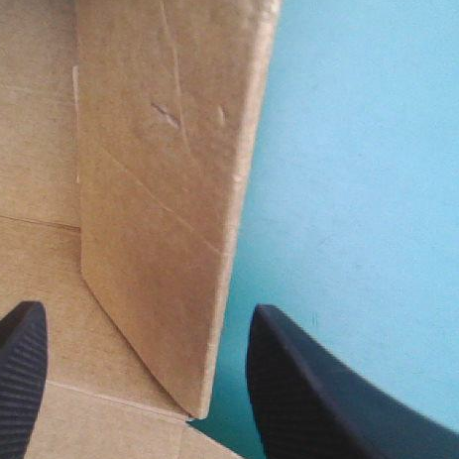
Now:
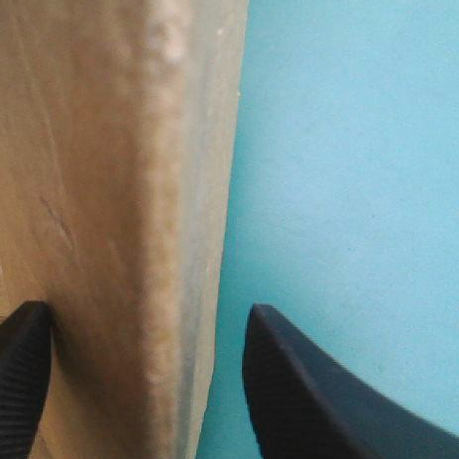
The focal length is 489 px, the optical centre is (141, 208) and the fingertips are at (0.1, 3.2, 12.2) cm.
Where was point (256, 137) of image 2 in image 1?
[277, 94]
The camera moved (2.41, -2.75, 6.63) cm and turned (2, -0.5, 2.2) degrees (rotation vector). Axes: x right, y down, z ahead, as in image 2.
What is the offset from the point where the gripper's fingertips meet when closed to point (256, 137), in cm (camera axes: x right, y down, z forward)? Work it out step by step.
Match in image 1: (277, 94)
Lens distortion: small
With the camera's turn undone = (277, 94) rotated by (-2, 0.5, -2.2) degrees = (276, 106)
Disparity in y = 106 - 137 = -31 px
Pixels from centre = 106 - 208 = -102 px
Depth = (focal length * move down - pixels from centre * move ahead) / disparity = (489 * (-2.75) - (-102) * 6.63) / (-31) = (-1344.75 - (-676.26)) / (-31) = -668.49 / (-31) = 21.6 cm
Right of the camera = (x - centre x) * depth / focal length = (256 - 141) * 21.6 / 489 = 5.1 cm
Down from the camera = (y - centre y) * depth / focal length = (137 - 208) * 21.6 / 489 = -3.1 cm
Offset = (right, down, depth) - fingertips = (5.1, -3.1, 21.6) - (0.1, 3.2, 12.2) = (5.0, -6.3, 9.4) cm
Is that point where the fingertips would close? no
